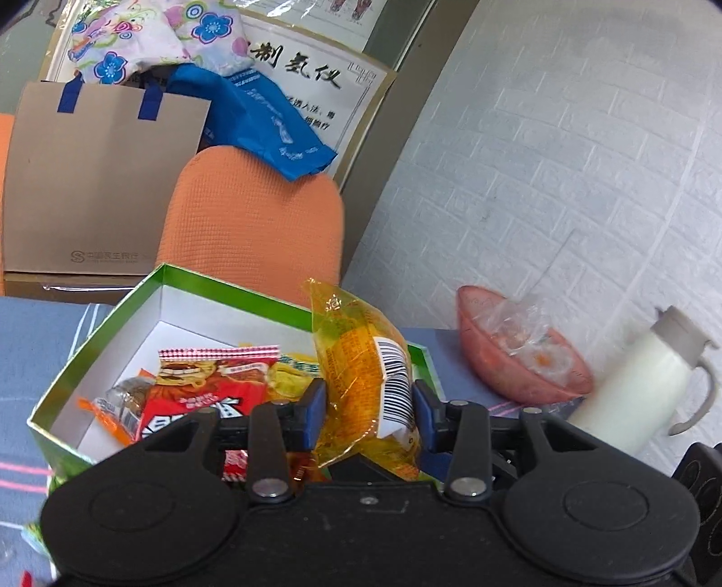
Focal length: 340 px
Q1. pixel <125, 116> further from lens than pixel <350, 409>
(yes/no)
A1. yes

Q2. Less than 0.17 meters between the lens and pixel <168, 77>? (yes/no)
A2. no

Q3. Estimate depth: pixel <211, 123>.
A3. around 0.513 meters

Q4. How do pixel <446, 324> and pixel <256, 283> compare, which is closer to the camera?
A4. pixel <256, 283>

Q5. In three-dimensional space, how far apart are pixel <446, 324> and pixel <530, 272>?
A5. around 0.242 meters

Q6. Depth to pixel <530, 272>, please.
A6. around 0.603 meters

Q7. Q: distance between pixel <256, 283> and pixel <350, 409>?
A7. around 0.496 meters

